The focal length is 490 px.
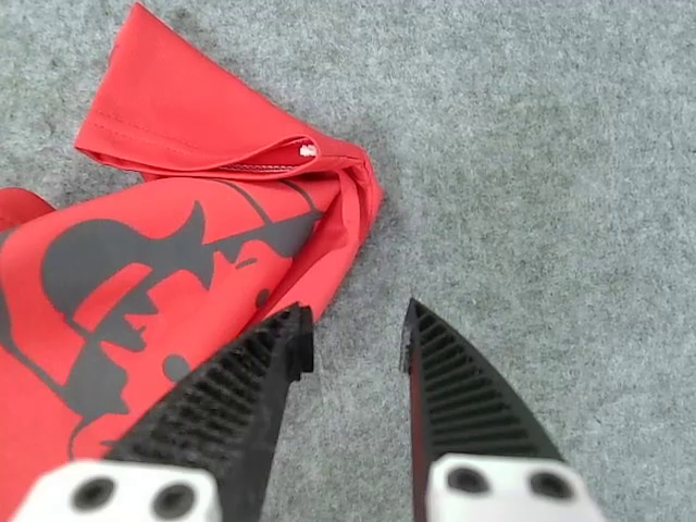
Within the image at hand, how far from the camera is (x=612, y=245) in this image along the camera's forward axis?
0.28 m

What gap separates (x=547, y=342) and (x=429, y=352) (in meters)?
0.18

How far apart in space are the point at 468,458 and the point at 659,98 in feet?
0.97

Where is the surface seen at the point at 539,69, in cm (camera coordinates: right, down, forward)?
(11.1, -10.5, 28.0)

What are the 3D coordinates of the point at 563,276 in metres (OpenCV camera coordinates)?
(0.121, 0.012, 0.272)

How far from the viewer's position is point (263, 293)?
0.682 feet

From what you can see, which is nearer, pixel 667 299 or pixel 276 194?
pixel 276 194

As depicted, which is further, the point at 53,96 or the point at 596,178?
the point at 596,178

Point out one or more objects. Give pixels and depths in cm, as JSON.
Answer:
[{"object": "crumpled red shirt", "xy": [163, 271], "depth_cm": 18.9}, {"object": "table", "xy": [544, 163], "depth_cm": 27.6}]

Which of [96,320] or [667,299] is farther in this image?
[667,299]

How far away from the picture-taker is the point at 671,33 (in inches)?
11.63

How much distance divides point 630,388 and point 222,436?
10.23 inches

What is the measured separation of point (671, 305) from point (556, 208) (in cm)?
8.7

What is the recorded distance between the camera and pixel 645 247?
0.922ft

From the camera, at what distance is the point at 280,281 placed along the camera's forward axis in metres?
0.21

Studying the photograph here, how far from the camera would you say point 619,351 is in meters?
0.27

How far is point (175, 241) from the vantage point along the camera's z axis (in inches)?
7.47

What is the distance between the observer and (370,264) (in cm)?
25.5
